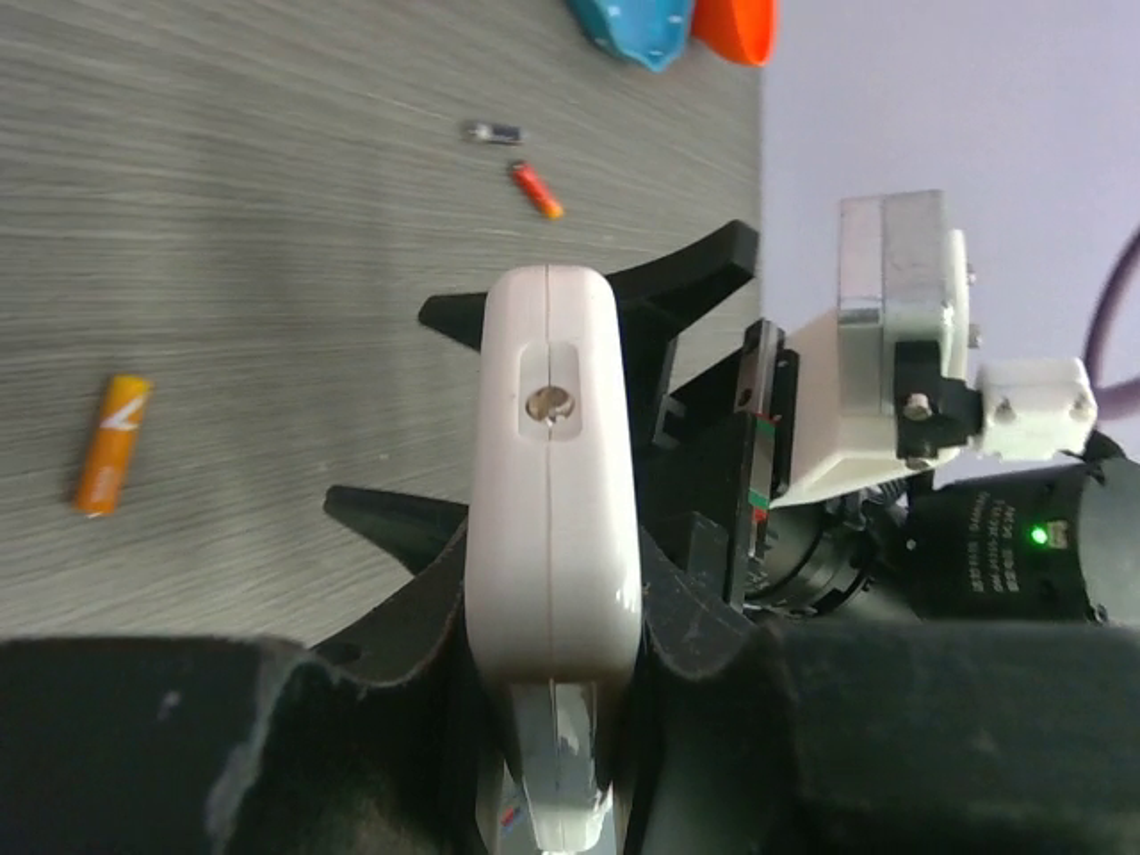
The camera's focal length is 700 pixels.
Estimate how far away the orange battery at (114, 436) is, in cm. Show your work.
True span: about 4.4 cm
Endpoints: (91, 516), (133, 376)
Apparent span = sqrt((133 - 91)^2 + (516 - 376)^2) = 146 px
Depth = focal length * true span / apparent span = 700 * 4.4 / 146 = 21.1 cm
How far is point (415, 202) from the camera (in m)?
0.327
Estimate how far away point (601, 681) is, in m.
0.070
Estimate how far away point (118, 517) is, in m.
0.220
